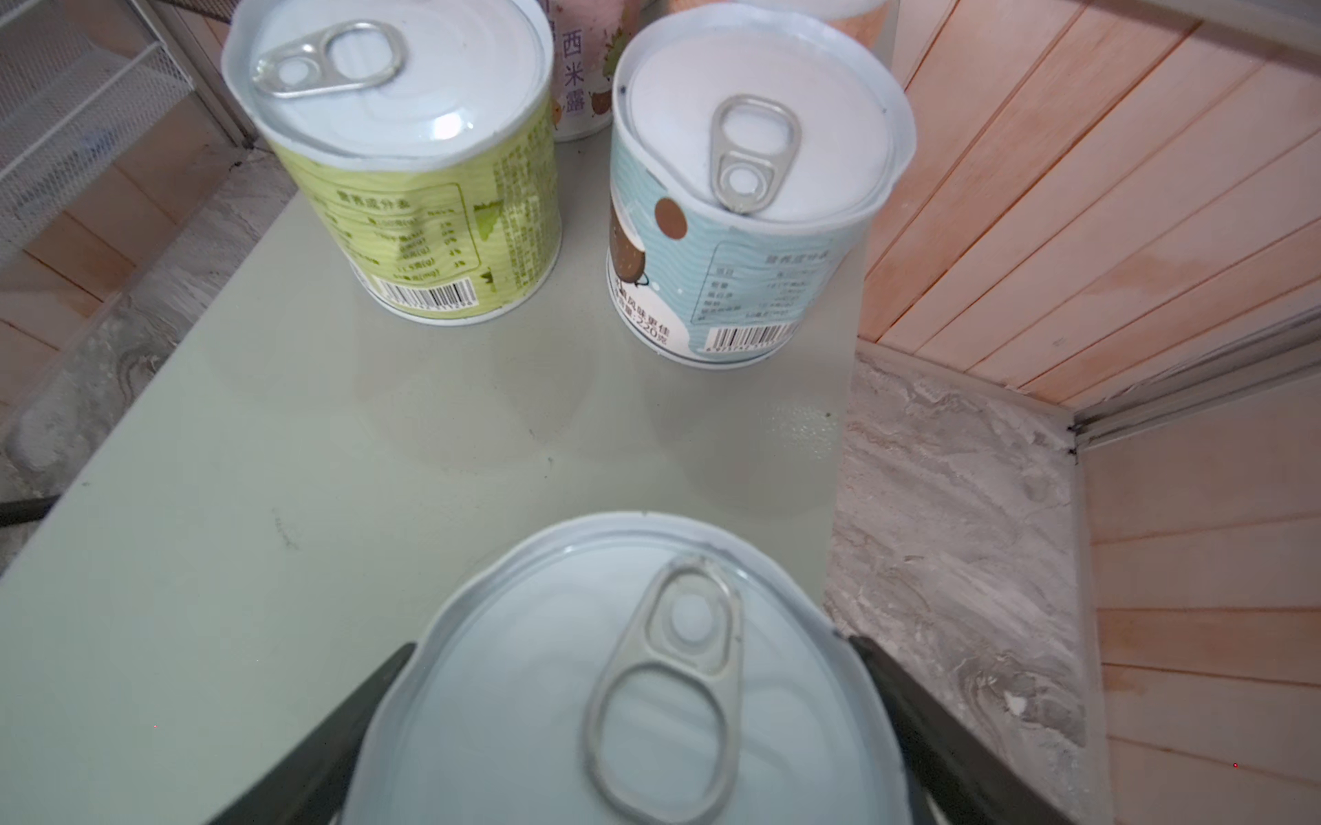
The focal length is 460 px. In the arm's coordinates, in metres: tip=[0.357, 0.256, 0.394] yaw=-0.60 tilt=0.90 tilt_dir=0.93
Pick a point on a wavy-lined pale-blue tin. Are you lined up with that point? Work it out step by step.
Wavy-lined pale-blue tin: pixel (730, 272)
Going straight down, the gripper lands at: (616, 659)
Offset right in the image: about 0.026 m
Offset up in the image: about 0.083 m
Image right, in the arm's axes = (cos(yaw), sin(yaw)) = (cos(-0.60), sin(-0.60)) = (0.825, -0.565)
Image up, in the arm's axes = (-sin(yaw), cos(yaw)) = (0.565, 0.825)
Move = offset right * image right + offset up * image up = 0.026 * (0.825, -0.565) + 0.083 * (0.565, 0.825) = (0.068, 0.054) m
New position = tip + move = (0.357, 0.256) + (0.068, 0.054) = (0.425, 0.310) m
Distance to move = sqrt(0.068^2 + 0.054^2) = 0.087 m
Lined up (within 0.02 m)? 0.087 >= 0.02, so no
